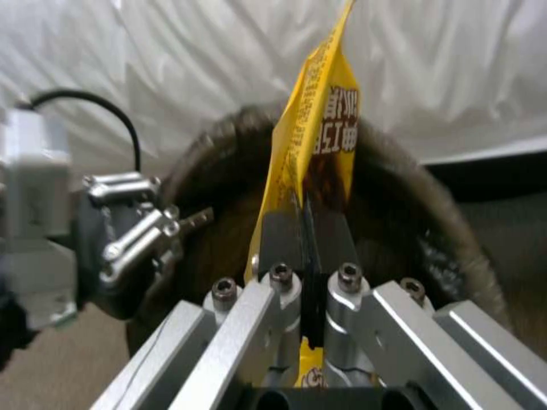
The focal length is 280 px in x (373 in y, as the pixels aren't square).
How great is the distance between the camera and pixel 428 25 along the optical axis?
0.883ft

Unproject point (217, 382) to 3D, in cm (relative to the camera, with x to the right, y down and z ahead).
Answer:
(-1.2, 2.9, 6.0)

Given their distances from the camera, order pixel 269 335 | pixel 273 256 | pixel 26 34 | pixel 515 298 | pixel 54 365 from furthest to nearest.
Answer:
pixel 54 365 > pixel 515 298 > pixel 26 34 > pixel 273 256 > pixel 269 335

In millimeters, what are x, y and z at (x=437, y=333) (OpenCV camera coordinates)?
(40, 24, 68)

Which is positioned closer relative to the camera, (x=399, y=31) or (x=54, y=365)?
(x=399, y=31)

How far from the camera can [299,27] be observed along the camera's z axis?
1.039 feet

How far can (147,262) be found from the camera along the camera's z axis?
211 millimetres

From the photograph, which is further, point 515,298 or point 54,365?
point 54,365

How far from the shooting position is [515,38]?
0.813 feet

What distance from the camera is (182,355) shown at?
0.236 ft

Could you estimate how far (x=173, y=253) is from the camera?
22.6 centimetres

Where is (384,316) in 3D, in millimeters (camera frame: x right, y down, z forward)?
(30, 23, 76)

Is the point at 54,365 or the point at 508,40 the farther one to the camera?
the point at 54,365

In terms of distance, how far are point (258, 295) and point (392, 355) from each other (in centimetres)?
3.9

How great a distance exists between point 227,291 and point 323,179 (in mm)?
67

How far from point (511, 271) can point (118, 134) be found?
2.386ft

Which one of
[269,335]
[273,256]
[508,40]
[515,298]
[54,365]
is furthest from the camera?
[54,365]

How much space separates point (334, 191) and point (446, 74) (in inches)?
8.60

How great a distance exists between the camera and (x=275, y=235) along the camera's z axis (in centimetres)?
11.3

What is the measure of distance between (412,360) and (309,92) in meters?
0.093

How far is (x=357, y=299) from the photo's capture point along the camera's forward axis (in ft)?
0.289

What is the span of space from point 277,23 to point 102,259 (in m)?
0.261

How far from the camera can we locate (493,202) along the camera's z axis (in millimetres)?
473
